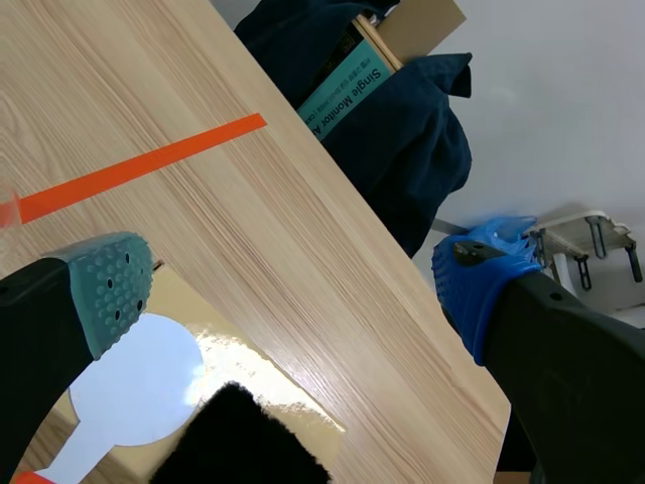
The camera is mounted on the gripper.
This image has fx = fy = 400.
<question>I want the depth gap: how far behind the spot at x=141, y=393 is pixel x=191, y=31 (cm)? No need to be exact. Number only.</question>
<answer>28</answer>
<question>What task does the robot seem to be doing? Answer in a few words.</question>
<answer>Handling items on a table</answer>
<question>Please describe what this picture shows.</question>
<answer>Two gripper fingers, one with a teal tip and one with a blue tip, reach over a wood-grain table with an orange strip, a white round shape with a handle-like part and a fuzzy black item on it, while dark cloth and a box sit beyond the edge.</answer>
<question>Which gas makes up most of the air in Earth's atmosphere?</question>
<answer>Nitrogen makes up most of the air in Earth's atmosphere.</answer>
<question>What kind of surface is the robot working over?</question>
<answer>It is working over a light table with a wood-grain top.</answer>
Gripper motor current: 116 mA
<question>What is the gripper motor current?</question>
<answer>The gripper motor current is 116 mA.</answer>
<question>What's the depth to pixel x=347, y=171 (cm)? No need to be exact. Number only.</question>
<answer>60</answer>
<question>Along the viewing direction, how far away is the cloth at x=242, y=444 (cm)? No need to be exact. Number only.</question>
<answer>22</answer>
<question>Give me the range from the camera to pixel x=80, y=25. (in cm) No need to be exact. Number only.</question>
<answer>40</answer>
